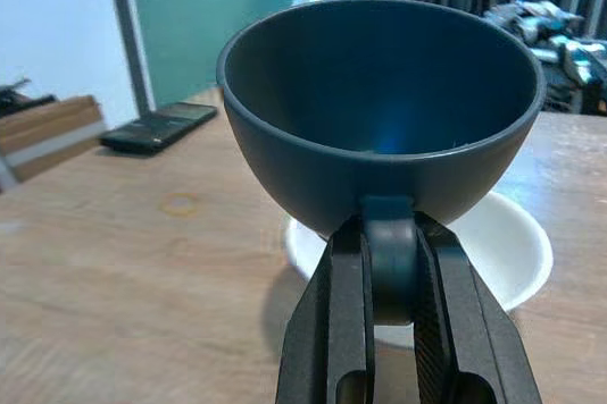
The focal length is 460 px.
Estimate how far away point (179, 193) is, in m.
0.406
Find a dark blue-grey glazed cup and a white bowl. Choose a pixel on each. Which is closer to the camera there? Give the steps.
Dark blue-grey glazed cup: at (359, 98), depth ≈ 18.3 cm
White bowl: at (506, 243), depth ≈ 29.1 cm
Comparison: 18.3 < 29.1
Closer: dark blue-grey glazed cup
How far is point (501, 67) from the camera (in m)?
0.145
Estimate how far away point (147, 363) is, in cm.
23.3
